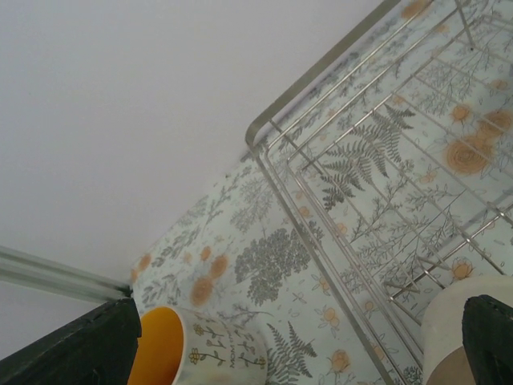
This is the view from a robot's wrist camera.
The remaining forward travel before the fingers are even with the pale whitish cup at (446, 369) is 3.9 centimeters.
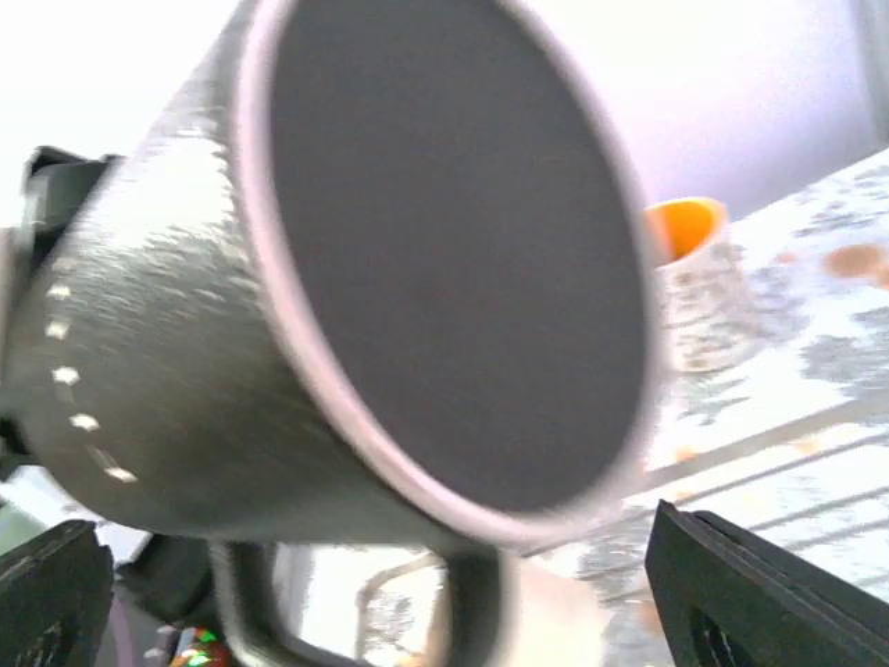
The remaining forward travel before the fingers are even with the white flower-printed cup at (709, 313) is 34.8 centimeters.
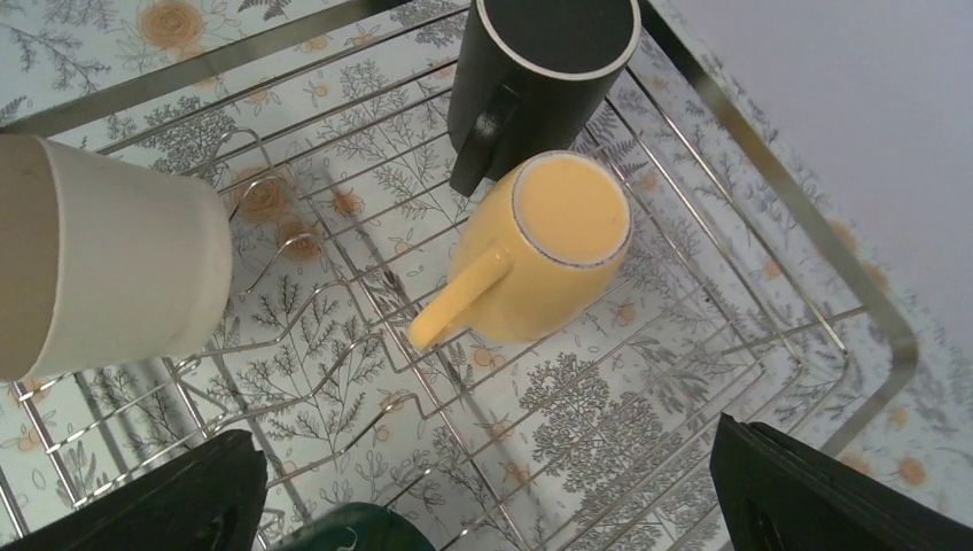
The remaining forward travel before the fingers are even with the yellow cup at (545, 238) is 12.3 centimeters.
